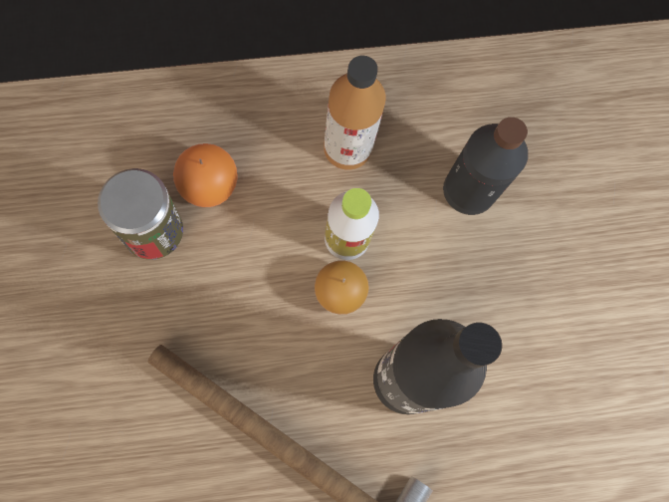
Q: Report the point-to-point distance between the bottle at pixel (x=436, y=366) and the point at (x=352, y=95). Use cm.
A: Looks like 29.9 cm.
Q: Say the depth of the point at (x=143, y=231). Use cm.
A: That's 65.9 cm.
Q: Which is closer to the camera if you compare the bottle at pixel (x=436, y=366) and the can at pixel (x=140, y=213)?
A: the bottle
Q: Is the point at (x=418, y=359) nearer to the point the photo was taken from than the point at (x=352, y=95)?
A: yes
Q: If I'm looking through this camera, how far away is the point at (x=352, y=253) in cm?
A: Approximately 74.8 cm.
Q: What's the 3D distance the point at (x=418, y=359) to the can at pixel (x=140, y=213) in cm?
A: Somewhere around 32.6 cm.
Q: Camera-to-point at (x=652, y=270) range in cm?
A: About 79.5 cm.
